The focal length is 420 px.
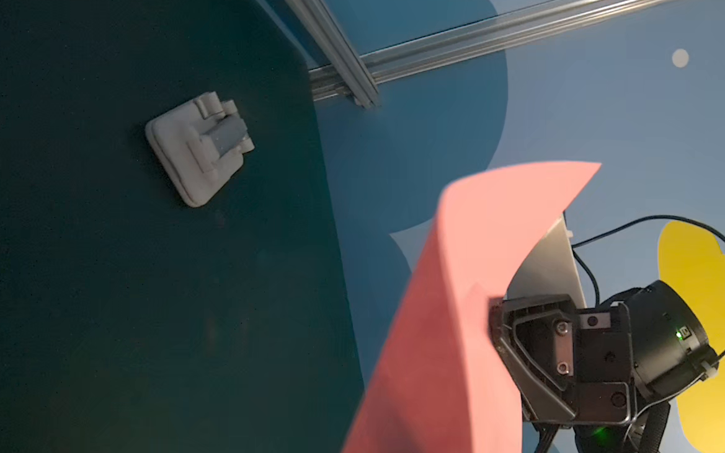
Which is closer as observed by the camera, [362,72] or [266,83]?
[266,83]

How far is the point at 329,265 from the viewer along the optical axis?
0.625 metres

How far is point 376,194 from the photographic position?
0.699 metres

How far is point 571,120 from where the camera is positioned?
61.0cm

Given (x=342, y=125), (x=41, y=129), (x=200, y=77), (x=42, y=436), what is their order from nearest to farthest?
1. (x=42, y=436)
2. (x=41, y=129)
3. (x=200, y=77)
4. (x=342, y=125)

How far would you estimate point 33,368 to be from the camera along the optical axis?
0.239 meters

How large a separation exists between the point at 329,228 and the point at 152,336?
35.6cm

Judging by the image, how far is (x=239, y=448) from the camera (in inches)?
14.10

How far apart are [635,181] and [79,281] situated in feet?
2.120

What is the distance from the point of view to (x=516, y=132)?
0.638 m

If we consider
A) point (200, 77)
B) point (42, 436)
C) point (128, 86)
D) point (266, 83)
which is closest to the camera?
point (42, 436)

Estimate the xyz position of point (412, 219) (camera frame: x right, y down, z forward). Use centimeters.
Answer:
(8.5, -0.7, 68.0)

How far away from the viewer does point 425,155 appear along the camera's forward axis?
682 millimetres

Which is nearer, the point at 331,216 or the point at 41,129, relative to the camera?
the point at 41,129

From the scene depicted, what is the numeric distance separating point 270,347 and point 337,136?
383 millimetres

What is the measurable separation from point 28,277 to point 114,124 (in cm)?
11.9

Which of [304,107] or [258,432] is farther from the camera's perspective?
[304,107]

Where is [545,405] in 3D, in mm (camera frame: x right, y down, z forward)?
(90, 83, 185)

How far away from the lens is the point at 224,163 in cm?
40.2

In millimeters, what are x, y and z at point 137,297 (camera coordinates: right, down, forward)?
(-146, 47, 308)

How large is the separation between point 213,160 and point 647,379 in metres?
0.366

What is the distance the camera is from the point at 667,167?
557mm

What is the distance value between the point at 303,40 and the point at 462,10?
0.234m
